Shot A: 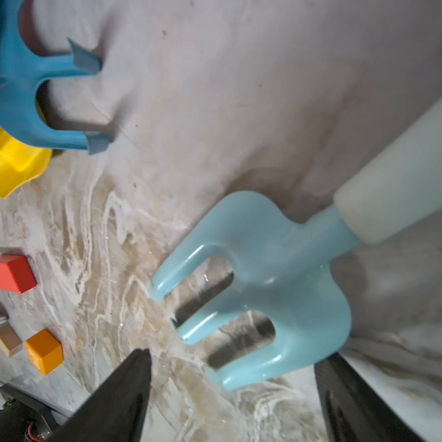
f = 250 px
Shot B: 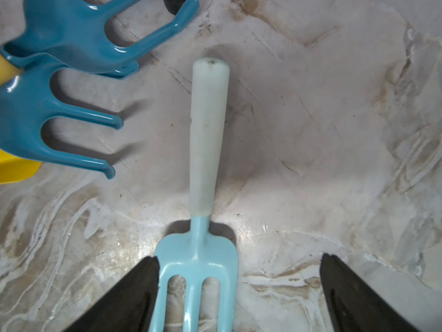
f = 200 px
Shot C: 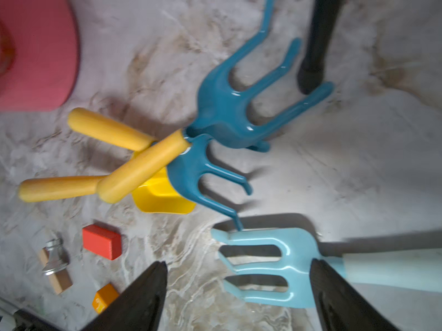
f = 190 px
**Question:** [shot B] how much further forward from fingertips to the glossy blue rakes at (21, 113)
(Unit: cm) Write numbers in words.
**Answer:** Seven centimetres.

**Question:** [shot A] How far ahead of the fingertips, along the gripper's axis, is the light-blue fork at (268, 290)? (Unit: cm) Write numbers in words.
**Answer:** One centimetre.

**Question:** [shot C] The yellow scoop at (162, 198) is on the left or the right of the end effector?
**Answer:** Left.

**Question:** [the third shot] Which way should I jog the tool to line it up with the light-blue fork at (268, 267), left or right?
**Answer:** Right.

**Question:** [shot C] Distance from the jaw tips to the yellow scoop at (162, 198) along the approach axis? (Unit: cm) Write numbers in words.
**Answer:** Eleven centimetres.

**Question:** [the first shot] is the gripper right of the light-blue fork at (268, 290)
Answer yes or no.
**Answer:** No.

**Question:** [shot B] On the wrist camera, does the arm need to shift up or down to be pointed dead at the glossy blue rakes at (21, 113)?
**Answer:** Up.

